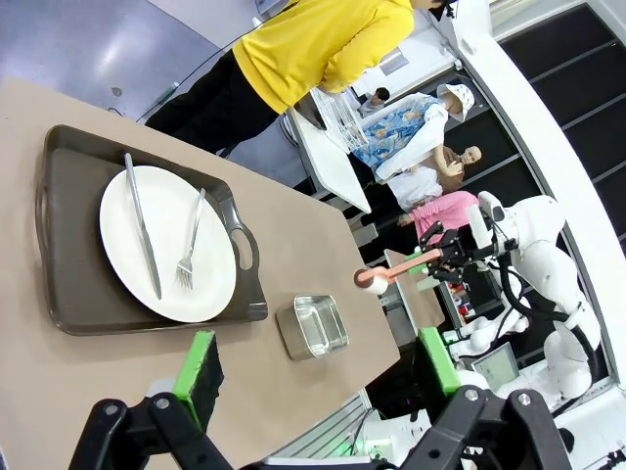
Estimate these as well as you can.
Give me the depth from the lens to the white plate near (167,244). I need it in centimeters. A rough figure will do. Somewhere near 50 centimeters.
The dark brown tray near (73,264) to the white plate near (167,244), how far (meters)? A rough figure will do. It comes to 0.16 meters.
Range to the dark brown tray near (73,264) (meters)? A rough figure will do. About 0.36 meters.
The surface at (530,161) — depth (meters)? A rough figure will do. The surface at (530,161) sits about 4.09 meters away.
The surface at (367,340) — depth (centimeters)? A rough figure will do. Looks like 99 centimeters.
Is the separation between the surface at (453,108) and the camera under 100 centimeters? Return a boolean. False
